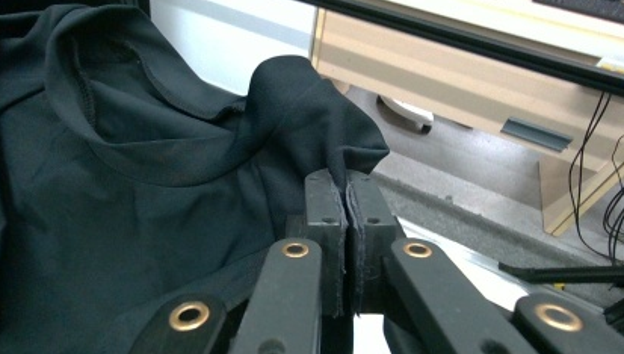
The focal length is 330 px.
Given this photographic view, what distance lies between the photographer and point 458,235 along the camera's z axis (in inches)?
50.41

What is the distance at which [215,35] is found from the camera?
152.5cm

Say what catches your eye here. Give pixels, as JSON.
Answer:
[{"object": "black cloth", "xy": [141, 182]}]

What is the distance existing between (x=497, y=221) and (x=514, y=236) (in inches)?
3.26

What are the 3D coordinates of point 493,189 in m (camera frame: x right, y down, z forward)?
(0.835, 0.059, 1.514)

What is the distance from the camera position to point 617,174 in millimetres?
1101

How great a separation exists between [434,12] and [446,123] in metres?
0.920

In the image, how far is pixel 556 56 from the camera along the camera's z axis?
2.626 feet

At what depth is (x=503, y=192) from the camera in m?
1.506

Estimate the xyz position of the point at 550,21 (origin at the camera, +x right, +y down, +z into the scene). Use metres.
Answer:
(0.726, -0.472, 0.996)

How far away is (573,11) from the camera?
97.4 cm

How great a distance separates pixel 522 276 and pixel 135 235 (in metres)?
1.286

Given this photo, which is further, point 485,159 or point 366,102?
point 366,102

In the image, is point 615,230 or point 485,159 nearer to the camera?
point 615,230

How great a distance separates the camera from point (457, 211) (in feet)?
4.514

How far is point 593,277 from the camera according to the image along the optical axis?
100.7cm

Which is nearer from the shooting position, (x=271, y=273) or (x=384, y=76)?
(x=271, y=273)

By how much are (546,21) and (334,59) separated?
72.7 cm
